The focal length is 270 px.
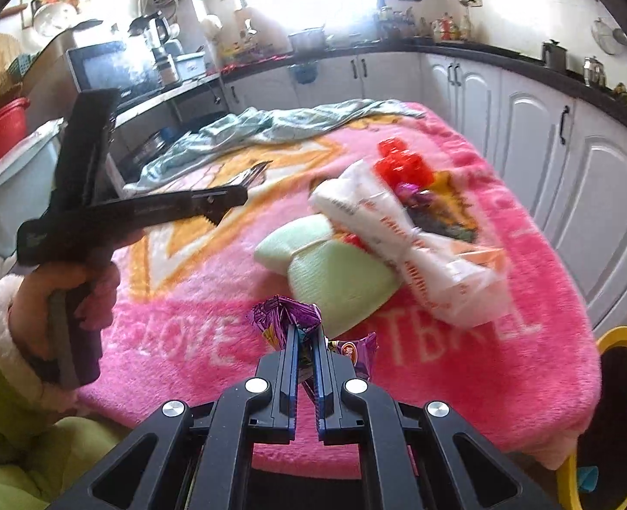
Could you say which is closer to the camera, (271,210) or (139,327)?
(139,327)

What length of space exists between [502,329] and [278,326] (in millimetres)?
183

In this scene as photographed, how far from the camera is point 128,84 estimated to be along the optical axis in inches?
22.49

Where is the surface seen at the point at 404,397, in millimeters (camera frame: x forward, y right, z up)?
(158, 65, -98)

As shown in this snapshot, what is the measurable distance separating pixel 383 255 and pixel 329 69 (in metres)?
1.63

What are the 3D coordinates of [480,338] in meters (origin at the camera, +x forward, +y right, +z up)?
(0.175, 0.135, -0.065)

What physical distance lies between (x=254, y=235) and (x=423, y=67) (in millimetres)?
1702

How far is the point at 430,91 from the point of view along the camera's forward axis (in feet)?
4.37

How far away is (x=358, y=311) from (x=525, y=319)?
15.5cm

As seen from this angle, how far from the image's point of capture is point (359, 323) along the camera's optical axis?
0.694 feet

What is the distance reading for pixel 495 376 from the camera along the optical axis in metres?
0.15

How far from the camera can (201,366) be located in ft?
0.67

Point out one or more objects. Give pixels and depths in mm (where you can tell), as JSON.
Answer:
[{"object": "pale green pouch", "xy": [333, 278], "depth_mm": 206}, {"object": "white crumpled plastic bag", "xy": [398, 248], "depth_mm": 200}, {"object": "light blue cloth", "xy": [264, 127], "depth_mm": 604}, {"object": "yellow-rimmed black bin", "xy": [619, 421]}, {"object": "crumpled purple wrapper", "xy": [286, 315], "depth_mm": 122}]

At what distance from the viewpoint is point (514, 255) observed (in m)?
0.22

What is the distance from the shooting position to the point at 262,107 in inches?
59.50

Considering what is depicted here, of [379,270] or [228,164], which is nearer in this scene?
[379,270]

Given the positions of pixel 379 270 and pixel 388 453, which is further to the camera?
pixel 379 270

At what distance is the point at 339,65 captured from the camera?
134.3 centimetres
